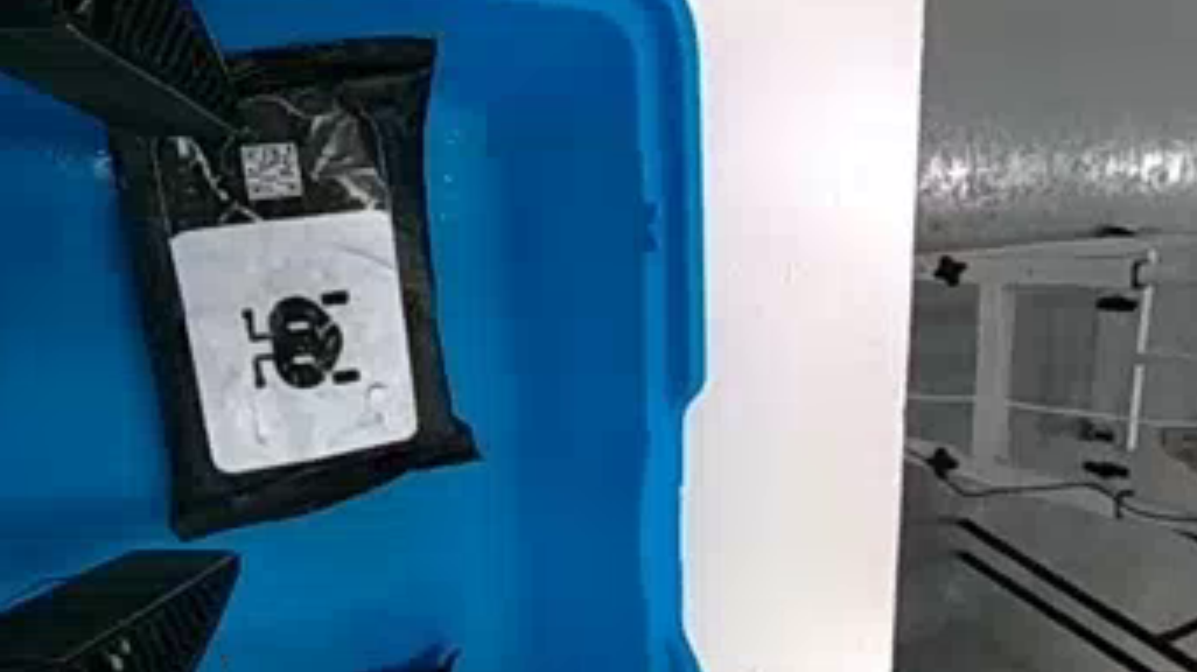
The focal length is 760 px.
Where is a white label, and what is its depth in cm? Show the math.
Pixel: (288, 285)
Edge pixels: (279, 223), (318, 455)
Size in the image = sqrt((318 - 279)**2 + (455 - 223)**2) = 235 px
Real size ~ 6.5 cm
Distance from the camera = focal length * real size / size in the image = 760 * 6.5 / 235 = 21.0 cm
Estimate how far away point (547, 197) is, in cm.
24.3
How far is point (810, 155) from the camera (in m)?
0.32
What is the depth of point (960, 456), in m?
1.05
